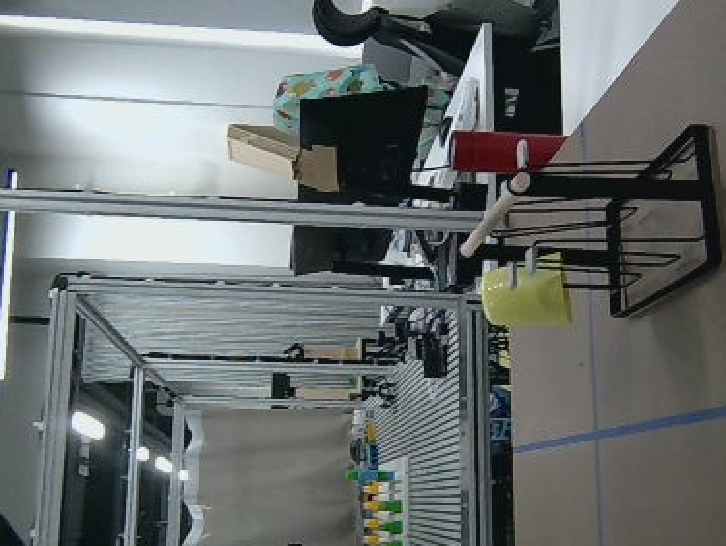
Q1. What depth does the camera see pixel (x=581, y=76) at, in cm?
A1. 141.2

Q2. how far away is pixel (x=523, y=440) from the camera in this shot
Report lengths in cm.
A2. 130.1

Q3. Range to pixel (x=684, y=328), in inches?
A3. 31.6

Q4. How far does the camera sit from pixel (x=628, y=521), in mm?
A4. 912

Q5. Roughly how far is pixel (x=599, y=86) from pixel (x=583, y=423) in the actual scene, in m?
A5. 0.545

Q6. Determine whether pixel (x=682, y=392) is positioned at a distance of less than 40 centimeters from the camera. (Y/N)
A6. N.

